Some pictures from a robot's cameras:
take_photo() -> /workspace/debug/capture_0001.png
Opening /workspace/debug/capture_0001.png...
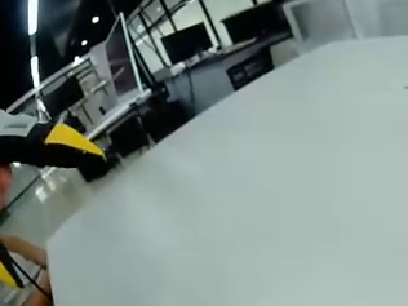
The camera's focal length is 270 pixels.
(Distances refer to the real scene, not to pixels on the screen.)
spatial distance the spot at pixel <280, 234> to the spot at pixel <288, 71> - 64.0 cm
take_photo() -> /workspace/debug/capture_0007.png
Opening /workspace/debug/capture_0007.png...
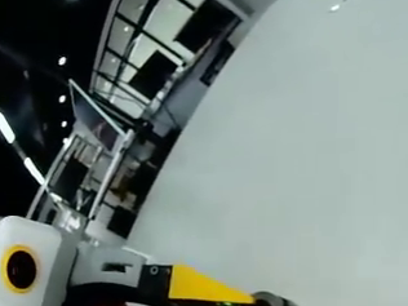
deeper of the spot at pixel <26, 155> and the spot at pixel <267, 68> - The spot at pixel <26, 155>
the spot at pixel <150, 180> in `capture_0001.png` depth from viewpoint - 47.2 cm
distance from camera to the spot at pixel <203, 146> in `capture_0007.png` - 46.5 cm
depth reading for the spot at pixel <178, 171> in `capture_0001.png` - 44.7 cm
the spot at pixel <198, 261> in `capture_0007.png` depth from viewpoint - 25.4 cm
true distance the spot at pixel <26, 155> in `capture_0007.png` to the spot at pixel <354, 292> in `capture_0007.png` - 495.6 cm
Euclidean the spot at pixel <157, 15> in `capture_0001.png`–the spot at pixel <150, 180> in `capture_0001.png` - 445.6 cm
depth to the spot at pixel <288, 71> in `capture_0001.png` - 75.2 cm
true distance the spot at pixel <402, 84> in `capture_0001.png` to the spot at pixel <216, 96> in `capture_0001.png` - 189.9 cm
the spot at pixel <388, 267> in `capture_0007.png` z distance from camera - 9.6 cm
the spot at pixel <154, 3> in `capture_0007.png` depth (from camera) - 324.0 cm
